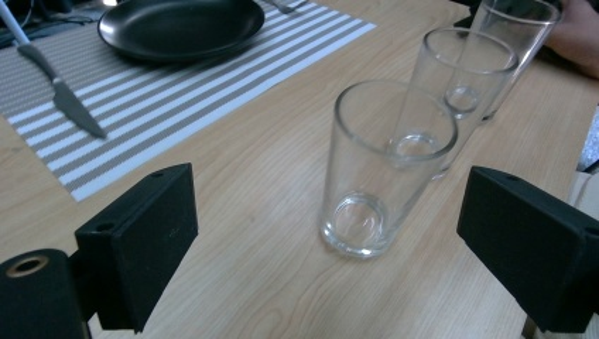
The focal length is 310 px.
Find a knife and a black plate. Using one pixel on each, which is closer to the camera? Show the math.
Knife: at (67, 102), depth ≈ 32.2 cm
Black plate: at (157, 30), depth ≈ 42.0 cm
Compare the depths: 32.2 < 42.0
Closer to the camera: knife
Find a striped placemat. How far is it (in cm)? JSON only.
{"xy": [153, 102], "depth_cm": 33.1}
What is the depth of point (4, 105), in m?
0.32
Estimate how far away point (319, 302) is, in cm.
20.2
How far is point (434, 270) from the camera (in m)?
0.22
